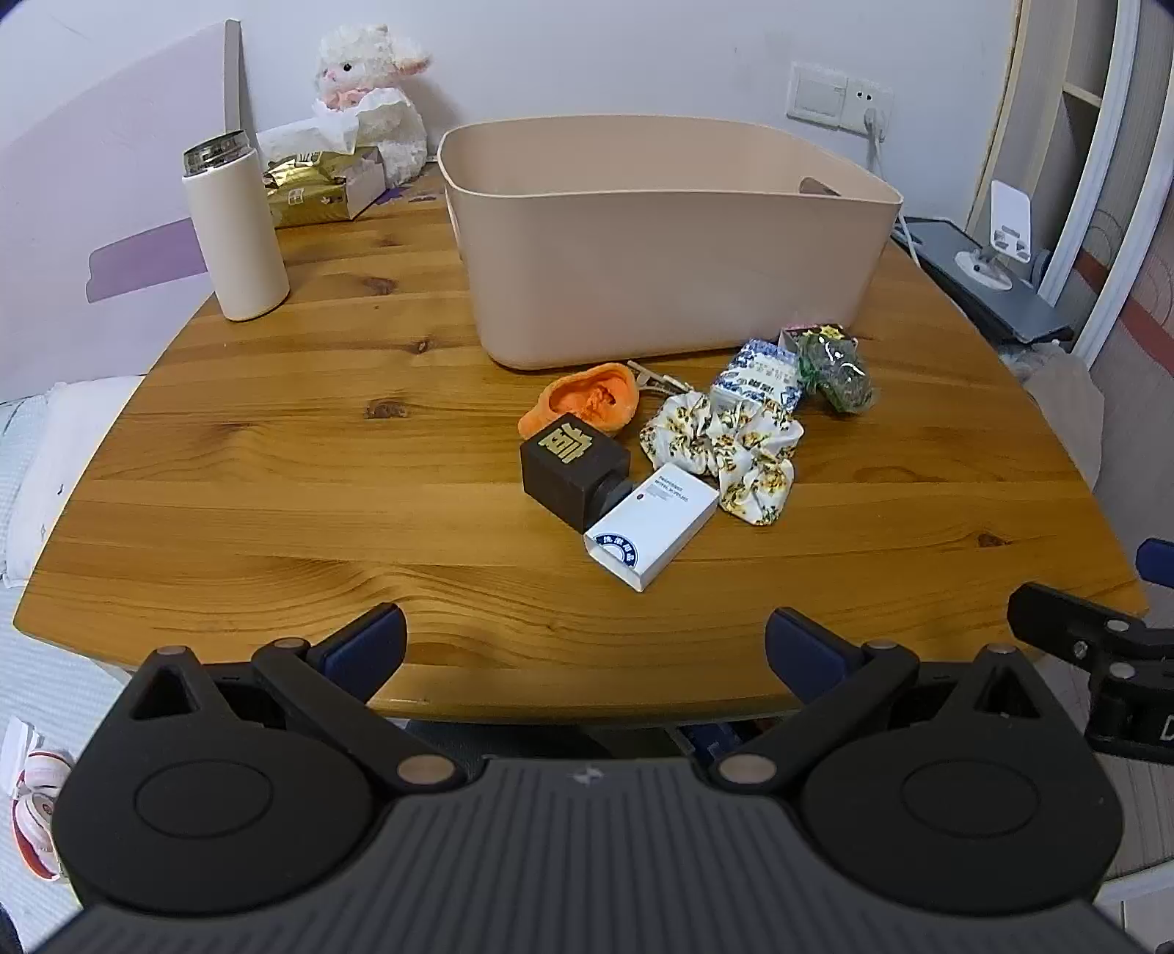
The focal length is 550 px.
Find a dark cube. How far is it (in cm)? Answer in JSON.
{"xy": [574, 470], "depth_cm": 23.3}
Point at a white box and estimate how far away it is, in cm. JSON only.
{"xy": [654, 522], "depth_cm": 23.6}
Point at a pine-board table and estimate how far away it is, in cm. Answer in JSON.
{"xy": [294, 470], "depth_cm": 27.0}
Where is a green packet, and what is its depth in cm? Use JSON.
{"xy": [837, 365], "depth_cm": 29.3}
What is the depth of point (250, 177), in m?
0.303
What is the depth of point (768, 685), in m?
0.201
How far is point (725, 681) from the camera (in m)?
0.203
